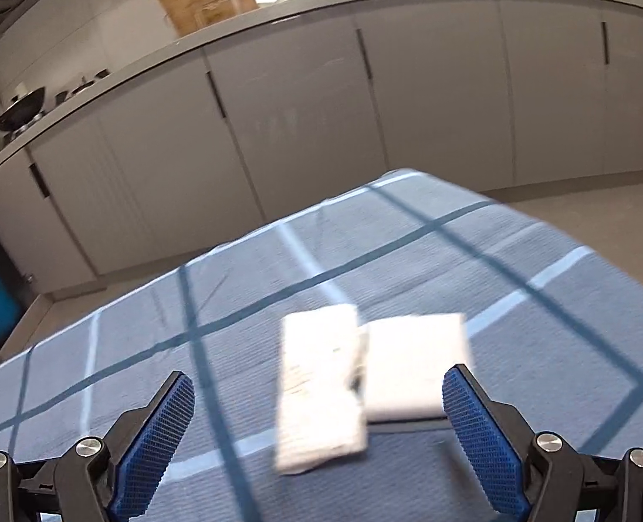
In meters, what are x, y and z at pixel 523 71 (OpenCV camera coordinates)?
(0.607, -0.574, 0.859)

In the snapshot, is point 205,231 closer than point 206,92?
No

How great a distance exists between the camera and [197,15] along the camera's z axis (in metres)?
1.131

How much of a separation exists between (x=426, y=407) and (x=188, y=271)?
0.256 meters

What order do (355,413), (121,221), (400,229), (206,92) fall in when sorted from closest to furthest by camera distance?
(355,413)
(400,229)
(206,92)
(121,221)

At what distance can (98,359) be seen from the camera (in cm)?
25.8

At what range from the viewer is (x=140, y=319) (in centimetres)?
28.8

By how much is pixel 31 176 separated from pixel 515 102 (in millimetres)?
1732

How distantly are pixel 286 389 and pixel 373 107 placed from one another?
95.1cm

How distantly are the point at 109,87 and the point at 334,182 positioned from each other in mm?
795

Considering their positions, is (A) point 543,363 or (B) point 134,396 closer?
(A) point 543,363

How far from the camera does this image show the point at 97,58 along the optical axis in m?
1.300

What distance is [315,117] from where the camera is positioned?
993mm

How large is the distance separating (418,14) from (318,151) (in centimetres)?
50.8

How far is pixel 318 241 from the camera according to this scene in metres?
0.319

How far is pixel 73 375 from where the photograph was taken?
0.250m

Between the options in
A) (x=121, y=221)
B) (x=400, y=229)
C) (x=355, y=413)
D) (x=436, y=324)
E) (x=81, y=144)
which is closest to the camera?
(x=355, y=413)

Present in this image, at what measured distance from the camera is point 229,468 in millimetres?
167

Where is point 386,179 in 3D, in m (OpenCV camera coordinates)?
(0.072, -0.090, 0.391)

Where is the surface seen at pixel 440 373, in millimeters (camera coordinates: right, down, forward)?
(56, 52, 158)

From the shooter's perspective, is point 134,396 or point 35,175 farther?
point 35,175

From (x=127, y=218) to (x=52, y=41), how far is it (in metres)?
1.175

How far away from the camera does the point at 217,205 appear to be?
1.168 metres
